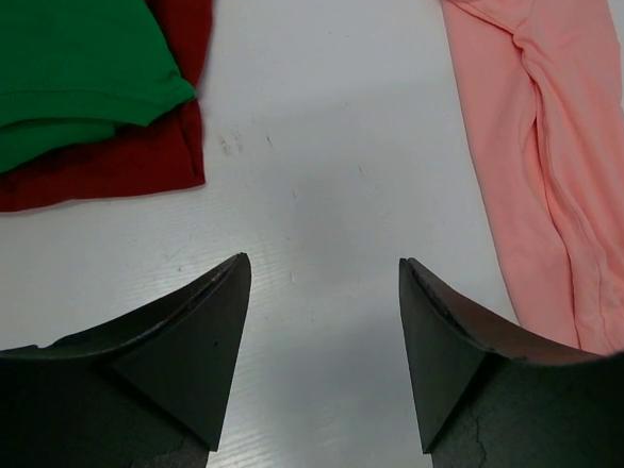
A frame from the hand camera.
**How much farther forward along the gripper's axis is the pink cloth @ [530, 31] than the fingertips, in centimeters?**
33.5 cm.

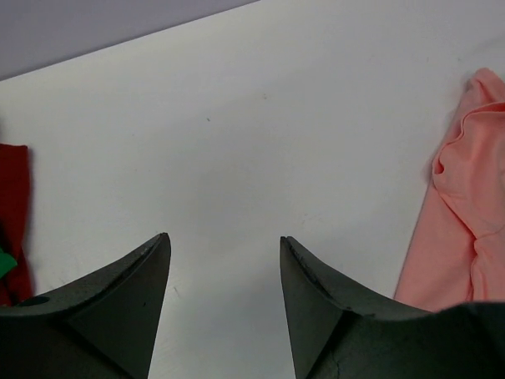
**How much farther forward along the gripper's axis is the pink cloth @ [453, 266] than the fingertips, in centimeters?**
11.2 cm.

